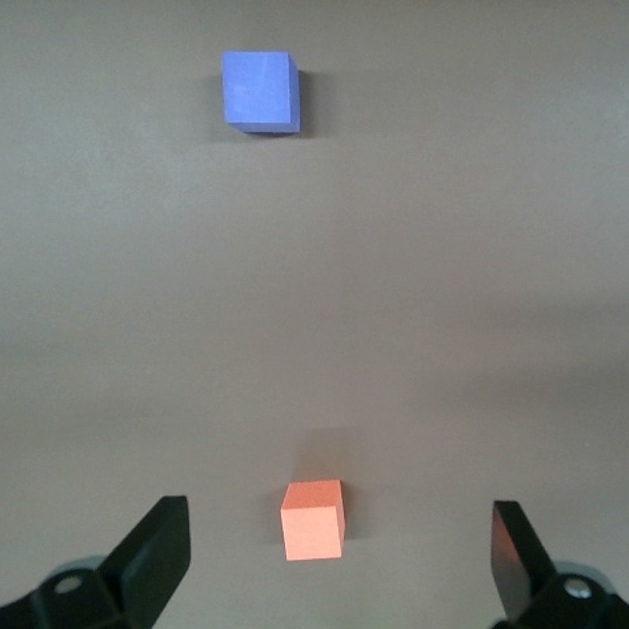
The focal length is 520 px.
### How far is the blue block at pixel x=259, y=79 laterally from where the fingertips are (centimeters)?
left: 9.3cm

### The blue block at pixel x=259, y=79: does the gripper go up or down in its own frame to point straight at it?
up

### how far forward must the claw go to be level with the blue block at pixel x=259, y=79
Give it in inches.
~12.8in

